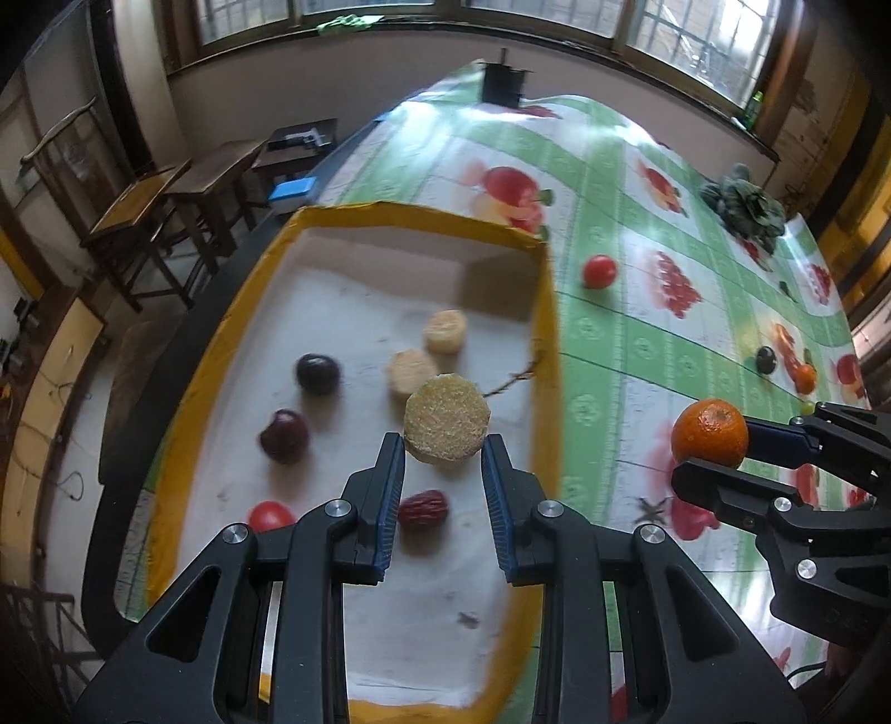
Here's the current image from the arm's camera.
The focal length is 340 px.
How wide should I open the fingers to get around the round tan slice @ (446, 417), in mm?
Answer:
31mm
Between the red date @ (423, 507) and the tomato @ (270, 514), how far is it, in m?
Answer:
0.078m
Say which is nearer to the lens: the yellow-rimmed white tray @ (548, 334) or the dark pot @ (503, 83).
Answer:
the yellow-rimmed white tray
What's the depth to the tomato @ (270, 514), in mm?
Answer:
144mm
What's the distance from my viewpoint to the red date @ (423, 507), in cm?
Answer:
16.2cm
